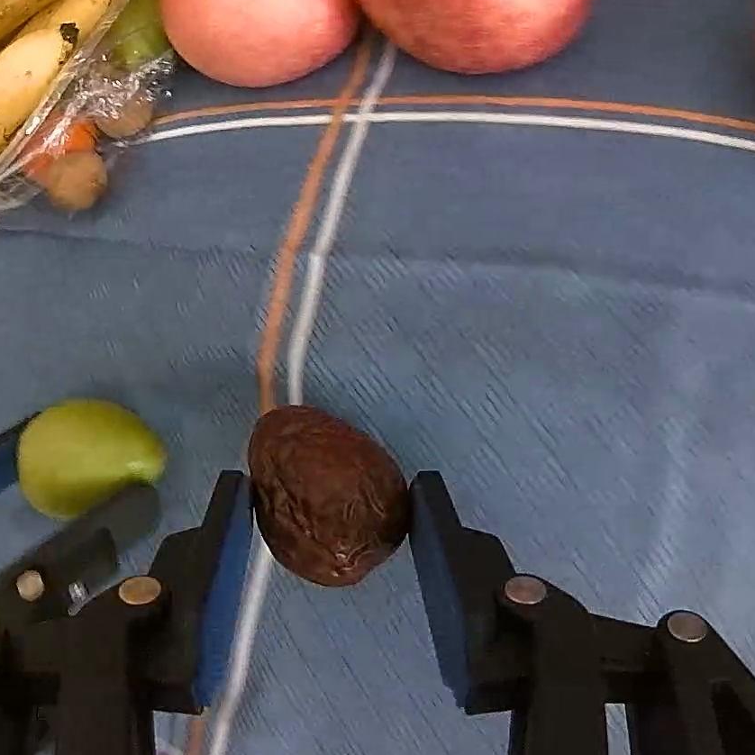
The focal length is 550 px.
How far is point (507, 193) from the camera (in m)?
0.142
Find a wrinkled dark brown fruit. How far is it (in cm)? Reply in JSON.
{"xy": [334, 513], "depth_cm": 10.5}
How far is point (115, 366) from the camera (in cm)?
18.5
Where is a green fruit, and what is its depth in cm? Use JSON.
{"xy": [79, 451], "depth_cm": 14.4}
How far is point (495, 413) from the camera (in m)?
0.130
